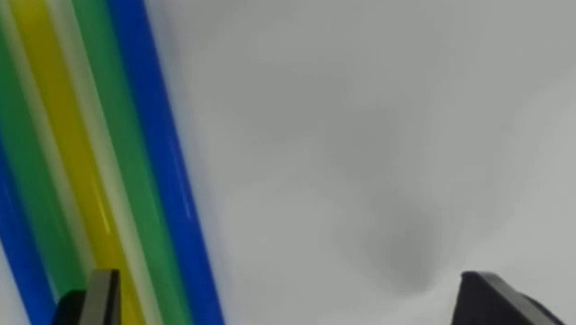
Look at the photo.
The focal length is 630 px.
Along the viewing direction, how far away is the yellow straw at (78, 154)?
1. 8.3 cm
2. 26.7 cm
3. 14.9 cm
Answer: 3
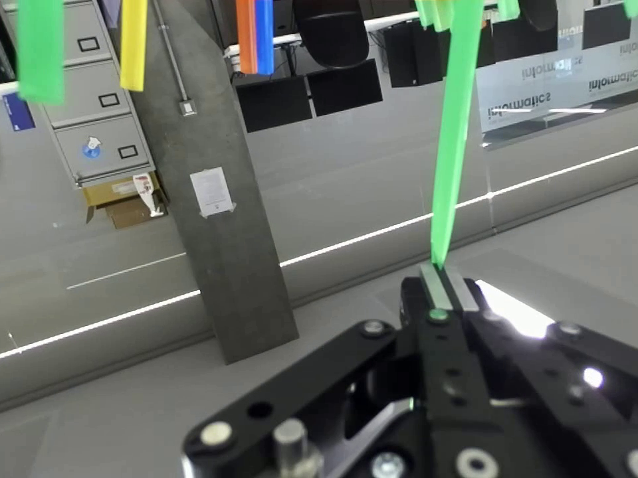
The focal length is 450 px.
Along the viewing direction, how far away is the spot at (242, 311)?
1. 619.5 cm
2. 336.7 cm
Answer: 2
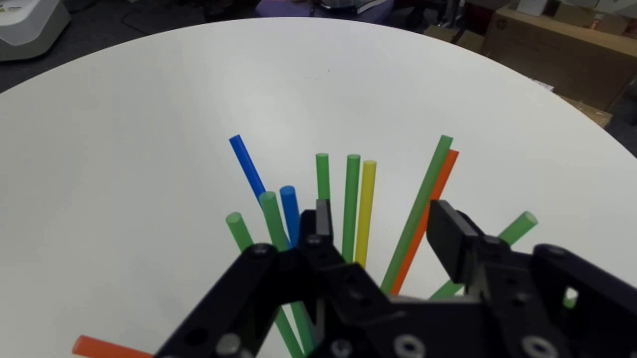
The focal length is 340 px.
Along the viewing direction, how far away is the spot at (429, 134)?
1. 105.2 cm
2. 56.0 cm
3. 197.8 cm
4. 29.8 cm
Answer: 2
